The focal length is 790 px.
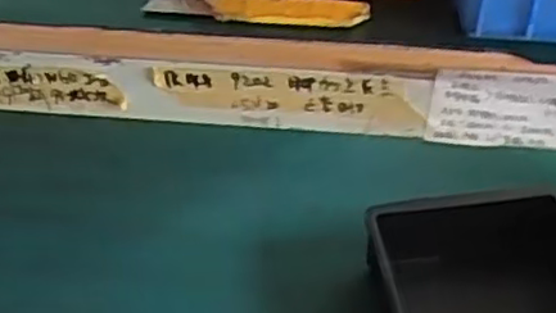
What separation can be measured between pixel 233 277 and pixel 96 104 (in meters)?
0.478

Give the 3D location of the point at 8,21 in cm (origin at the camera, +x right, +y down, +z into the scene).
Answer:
(-13.0, -6.6, 38.9)

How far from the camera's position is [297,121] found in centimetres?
40.3

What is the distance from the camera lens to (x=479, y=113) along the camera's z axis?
1.264 feet

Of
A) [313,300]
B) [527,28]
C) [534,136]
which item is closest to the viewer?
[527,28]

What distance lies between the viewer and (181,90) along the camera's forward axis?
0.398m

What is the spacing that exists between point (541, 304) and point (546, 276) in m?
0.031

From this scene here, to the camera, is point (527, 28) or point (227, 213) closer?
point (527, 28)

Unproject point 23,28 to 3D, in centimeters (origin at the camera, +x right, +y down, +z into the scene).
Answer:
(-12.3, -6.2, 38.9)

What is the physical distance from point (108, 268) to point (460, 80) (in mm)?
562

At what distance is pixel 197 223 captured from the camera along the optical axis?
34.42 inches

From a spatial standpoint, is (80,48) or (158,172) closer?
(80,48)

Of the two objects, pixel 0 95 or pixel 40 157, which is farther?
pixel 40 157

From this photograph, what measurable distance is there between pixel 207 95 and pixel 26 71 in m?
0.093

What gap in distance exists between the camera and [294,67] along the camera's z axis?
384 mm

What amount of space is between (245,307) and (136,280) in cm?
12.0

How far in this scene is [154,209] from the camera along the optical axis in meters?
0.874

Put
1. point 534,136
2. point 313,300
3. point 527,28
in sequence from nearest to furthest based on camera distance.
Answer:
point 527,28
point 534,136
point 313,300

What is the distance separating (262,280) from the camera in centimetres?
86.8

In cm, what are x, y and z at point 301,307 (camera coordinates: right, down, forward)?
(2.5, 16.6, 86.6)

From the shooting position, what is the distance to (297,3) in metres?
0.378

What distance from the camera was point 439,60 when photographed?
36.7 centimetres

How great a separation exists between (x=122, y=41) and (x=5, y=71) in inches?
2.70
